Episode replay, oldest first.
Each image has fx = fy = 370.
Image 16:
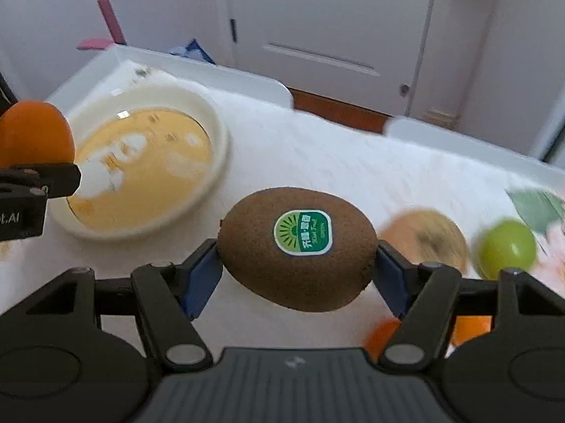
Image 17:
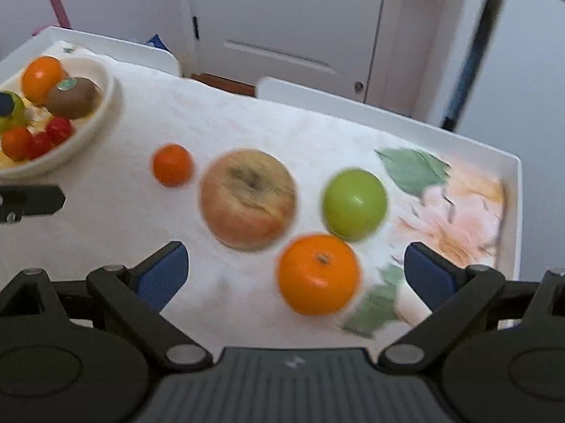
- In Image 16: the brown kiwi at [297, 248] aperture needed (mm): 56
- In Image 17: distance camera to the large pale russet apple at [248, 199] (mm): 243
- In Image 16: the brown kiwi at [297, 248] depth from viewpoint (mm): 118
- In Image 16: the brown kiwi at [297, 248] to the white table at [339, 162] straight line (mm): 244
